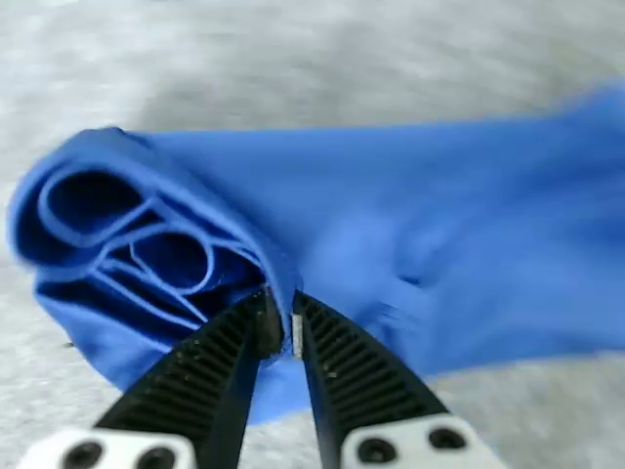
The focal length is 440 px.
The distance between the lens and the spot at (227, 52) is 7.3 in.
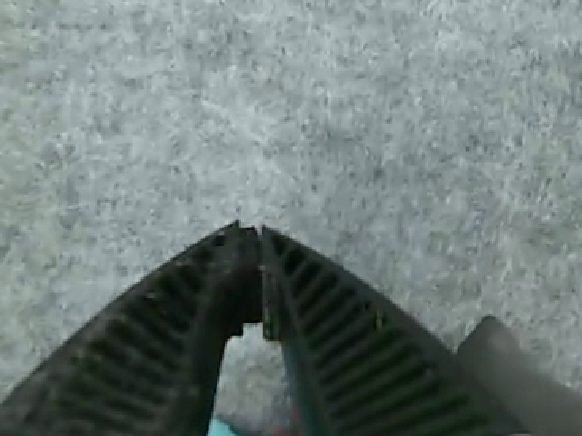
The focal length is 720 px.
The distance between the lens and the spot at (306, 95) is 6.2 in.
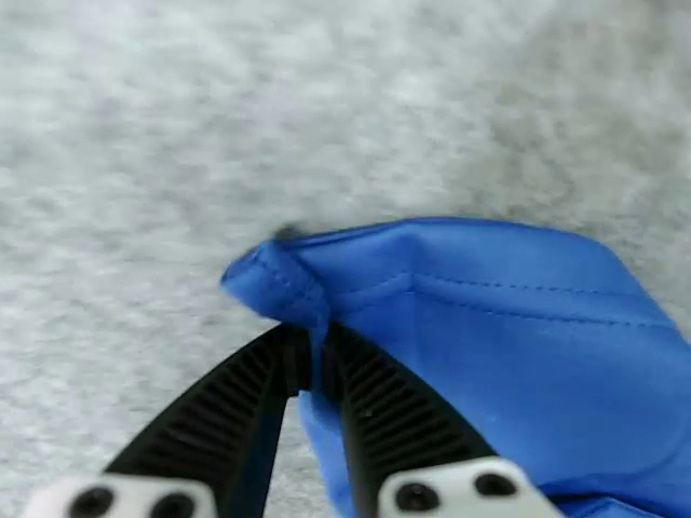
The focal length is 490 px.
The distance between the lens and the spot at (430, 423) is 3.6 in.
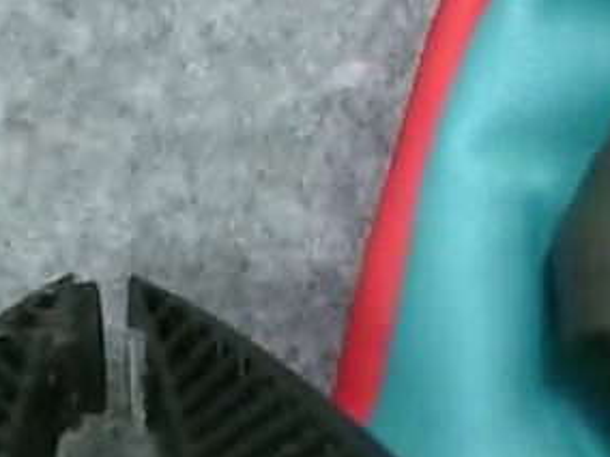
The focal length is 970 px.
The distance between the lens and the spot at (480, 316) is 4.5 in.
